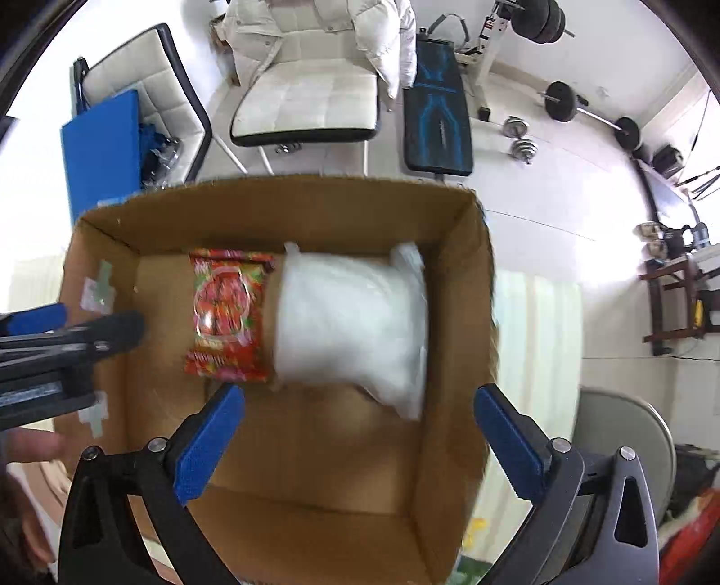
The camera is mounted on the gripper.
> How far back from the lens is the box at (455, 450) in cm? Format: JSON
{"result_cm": 13.9}
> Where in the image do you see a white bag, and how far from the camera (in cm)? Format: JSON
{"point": [351, 324], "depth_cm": 16.7}
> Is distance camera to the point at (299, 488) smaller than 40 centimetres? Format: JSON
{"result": true}
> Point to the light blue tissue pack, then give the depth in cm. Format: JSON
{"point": null, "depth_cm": null}
